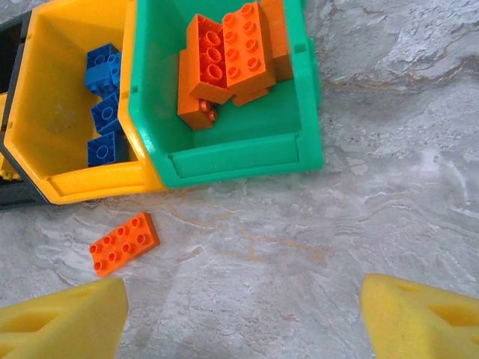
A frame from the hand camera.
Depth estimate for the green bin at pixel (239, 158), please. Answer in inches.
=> Around 8.0 inches
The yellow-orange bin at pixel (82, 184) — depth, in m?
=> Around 0.248 metres
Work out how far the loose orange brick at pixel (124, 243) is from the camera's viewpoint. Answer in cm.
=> Around 25.3 centimetres
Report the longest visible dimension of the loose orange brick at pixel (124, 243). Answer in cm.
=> Around 6.3 centimetres
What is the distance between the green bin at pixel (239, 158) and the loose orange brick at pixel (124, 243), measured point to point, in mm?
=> Around 131 millimetres
